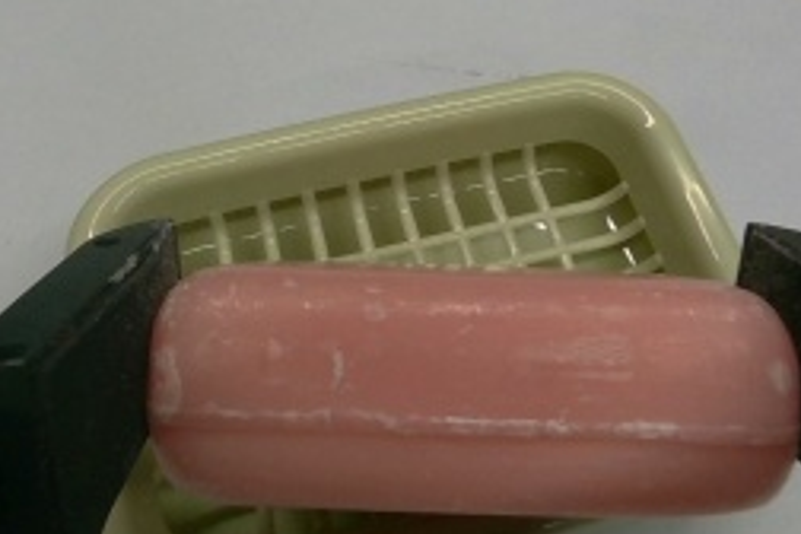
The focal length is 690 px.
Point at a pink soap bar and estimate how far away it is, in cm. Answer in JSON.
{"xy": [367, 386], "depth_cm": 7.5}
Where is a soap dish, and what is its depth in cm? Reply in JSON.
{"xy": [529, 173], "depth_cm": 15.1}
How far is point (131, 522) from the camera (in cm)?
11.4
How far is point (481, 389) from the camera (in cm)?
7.4
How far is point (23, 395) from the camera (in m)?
0.061
